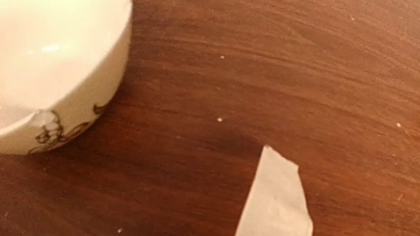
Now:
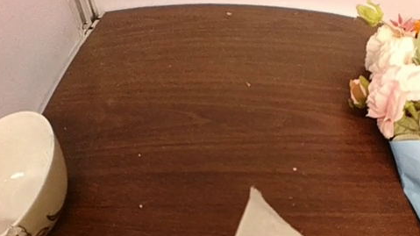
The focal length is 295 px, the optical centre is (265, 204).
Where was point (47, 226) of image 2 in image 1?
[87, 122]
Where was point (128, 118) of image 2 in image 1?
[208, 12]
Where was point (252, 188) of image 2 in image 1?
[357, 132]
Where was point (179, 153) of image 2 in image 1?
[274, 68]
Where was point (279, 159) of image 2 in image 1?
[384, 109]
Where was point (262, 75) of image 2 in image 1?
[366, 14]
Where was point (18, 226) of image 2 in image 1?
[51, 112]
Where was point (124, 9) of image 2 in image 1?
out of view
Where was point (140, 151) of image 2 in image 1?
[224, 53]
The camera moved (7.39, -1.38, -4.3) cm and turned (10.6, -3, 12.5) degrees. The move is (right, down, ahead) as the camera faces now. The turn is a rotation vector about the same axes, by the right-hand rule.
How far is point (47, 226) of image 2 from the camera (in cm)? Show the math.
Same point in image 1: (87, 122)
Lens distortion: too large to triangulate
Depth ≈ 17.6 cm
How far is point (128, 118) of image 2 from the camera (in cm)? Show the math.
Same point in image 1: (208, 12)
Lens distortion: too large to triangulate
Depth ≈ 25.8 cm
